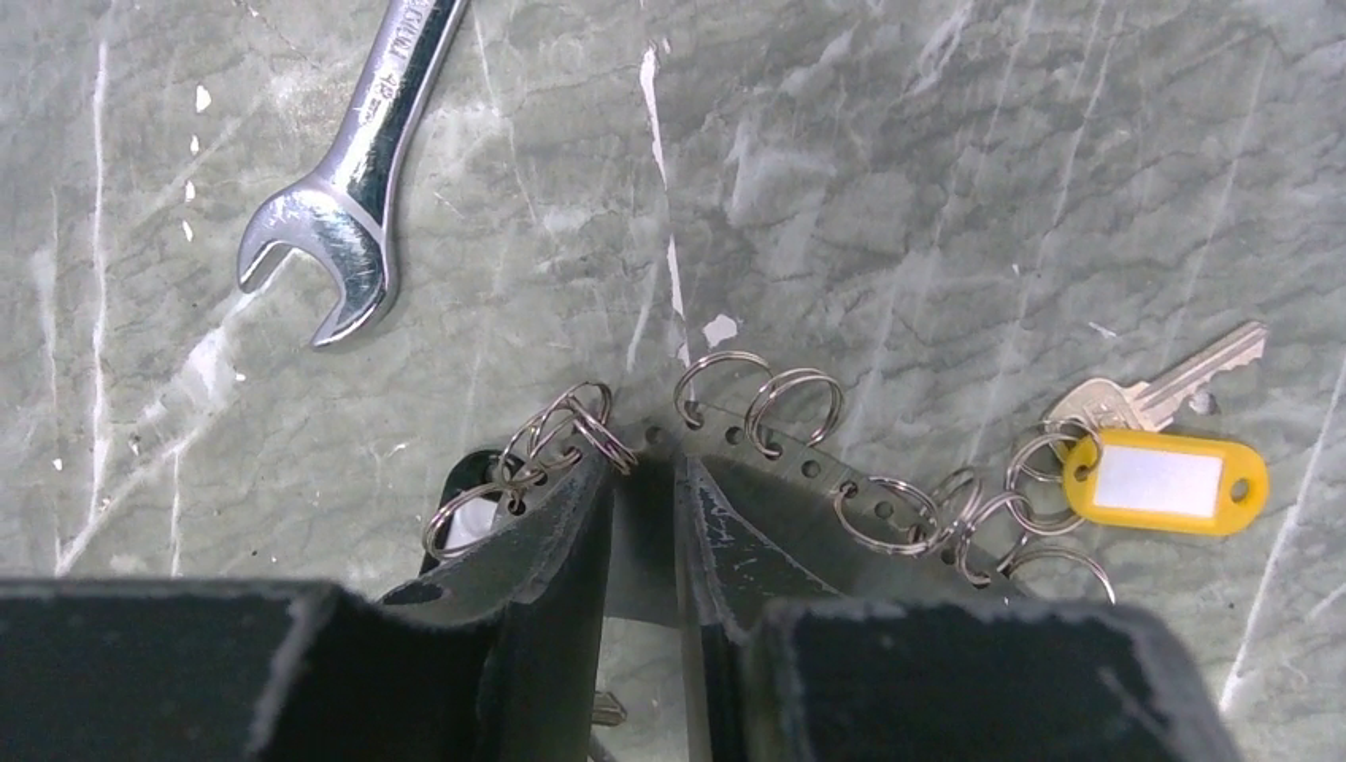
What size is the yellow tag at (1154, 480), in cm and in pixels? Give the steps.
True span: about 4.9 cm
Endpoints: (1063, 470), (1267, 494)
Span in the image = sqrt((1267 - 1063)^2 + (494 - 470)^2) = 205 px
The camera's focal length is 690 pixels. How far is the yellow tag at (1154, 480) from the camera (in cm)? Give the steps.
Distance = focal length * true span / span in the image = 690 * 4.9 / 205 = 16.5 cm
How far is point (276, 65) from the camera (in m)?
0.152
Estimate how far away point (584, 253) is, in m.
0.155
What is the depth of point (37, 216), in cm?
15.8
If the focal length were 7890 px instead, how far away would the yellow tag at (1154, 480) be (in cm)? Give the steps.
Distance = focal length * true span / span in the image = 7890 * 4.9 / 205 = 188.6 cm
